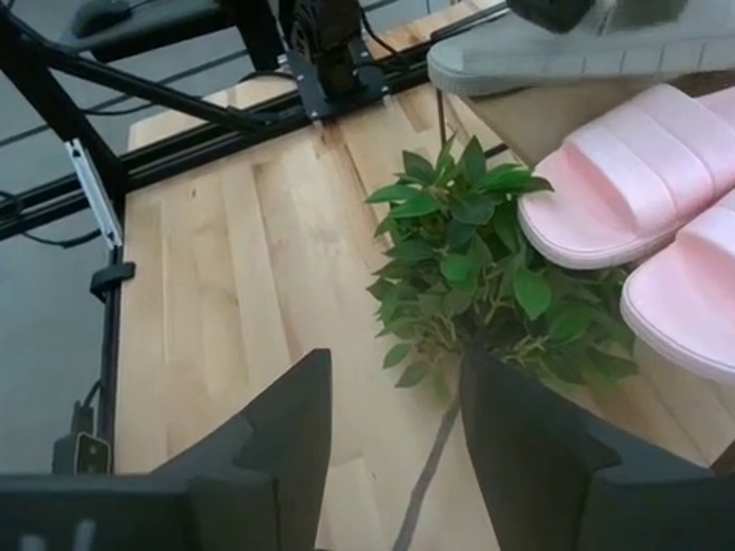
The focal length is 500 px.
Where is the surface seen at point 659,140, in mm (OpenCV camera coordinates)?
(178, -82, 307)

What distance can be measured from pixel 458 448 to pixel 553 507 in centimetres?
37.7

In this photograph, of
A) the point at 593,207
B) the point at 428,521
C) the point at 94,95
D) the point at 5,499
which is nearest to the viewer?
the point at 5,499

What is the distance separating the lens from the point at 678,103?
1.048ft

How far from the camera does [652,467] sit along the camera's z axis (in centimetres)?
6.0

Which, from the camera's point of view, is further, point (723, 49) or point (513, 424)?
point (723, 49)

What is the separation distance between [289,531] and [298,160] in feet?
2.194

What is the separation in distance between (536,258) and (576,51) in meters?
0.181

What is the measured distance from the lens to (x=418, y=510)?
1.315 ft

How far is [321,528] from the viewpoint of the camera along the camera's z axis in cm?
40.7

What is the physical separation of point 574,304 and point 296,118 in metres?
0.517

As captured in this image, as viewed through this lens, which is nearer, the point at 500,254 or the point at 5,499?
the point at 5,499

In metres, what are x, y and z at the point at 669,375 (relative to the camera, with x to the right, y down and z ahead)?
(0.254, 0.084, 0.421)

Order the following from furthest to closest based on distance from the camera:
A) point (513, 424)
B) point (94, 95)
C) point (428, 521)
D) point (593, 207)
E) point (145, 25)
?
point (145, 25) > point (94, 95) > point (428, 521) > point (593, 207) > point (513, 424)

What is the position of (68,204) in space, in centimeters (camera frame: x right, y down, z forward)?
(-44.7, -10.5, 72.8)

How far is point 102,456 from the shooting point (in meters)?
0.468

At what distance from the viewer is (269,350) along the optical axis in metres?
0.523

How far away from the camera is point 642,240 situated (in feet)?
0.959

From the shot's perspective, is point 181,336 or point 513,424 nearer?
point 513,424

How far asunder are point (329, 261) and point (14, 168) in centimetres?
263.8

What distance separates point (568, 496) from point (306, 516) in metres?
0.037

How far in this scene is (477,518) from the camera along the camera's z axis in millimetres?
388

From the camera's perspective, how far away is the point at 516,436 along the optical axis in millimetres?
77
